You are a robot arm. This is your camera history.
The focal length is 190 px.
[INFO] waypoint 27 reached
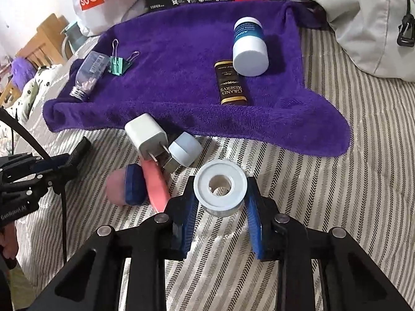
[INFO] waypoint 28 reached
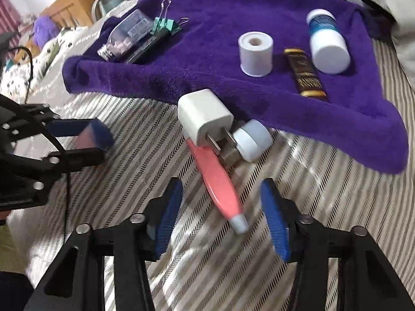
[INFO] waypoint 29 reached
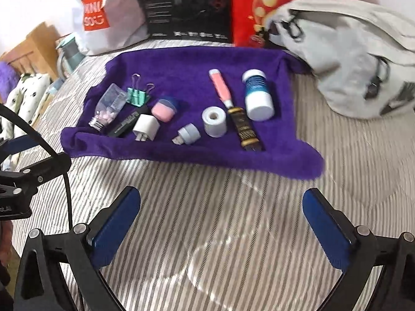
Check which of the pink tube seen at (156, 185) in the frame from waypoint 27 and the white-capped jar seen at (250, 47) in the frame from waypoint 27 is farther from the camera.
white-capped jar
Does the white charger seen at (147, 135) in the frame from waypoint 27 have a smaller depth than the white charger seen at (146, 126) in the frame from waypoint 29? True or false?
True.
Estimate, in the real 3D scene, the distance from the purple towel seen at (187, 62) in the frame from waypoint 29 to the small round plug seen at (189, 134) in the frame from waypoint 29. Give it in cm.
17
